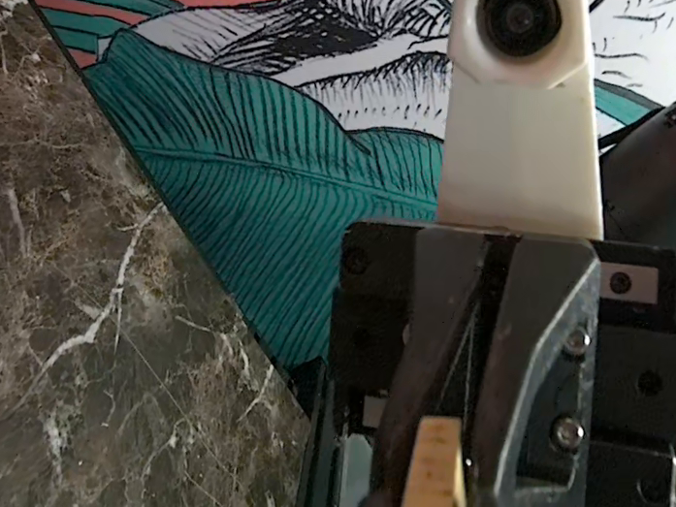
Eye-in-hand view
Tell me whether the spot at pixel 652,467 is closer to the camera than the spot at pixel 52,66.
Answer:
yes
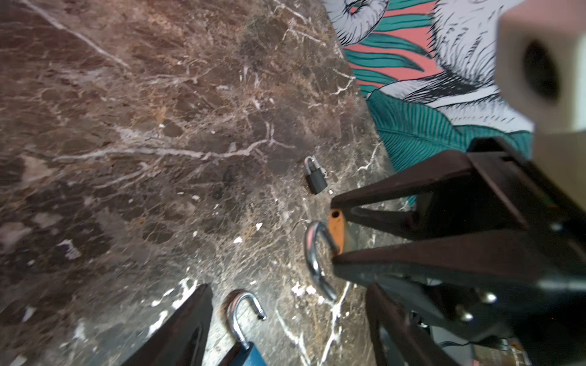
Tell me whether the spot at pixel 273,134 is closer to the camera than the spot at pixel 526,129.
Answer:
yes
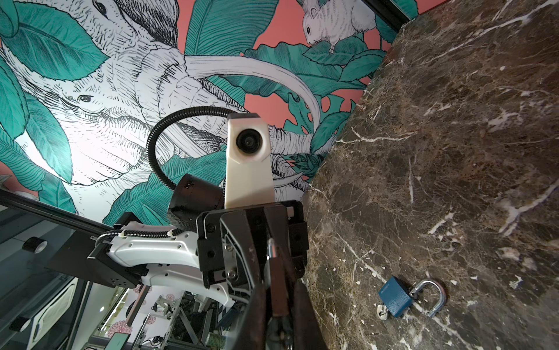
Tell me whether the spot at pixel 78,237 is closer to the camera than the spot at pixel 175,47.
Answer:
no
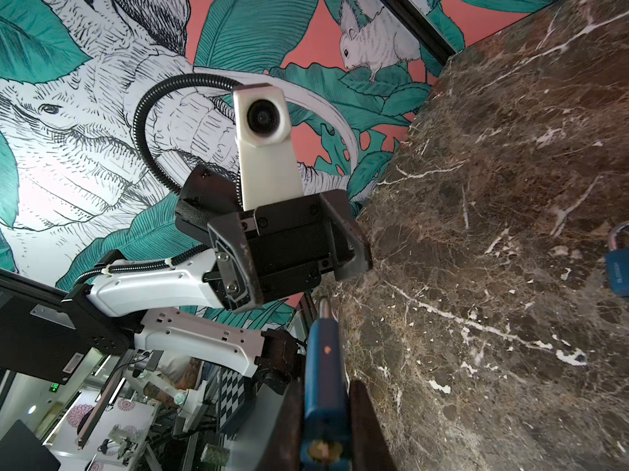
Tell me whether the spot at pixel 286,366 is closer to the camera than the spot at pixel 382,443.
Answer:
no
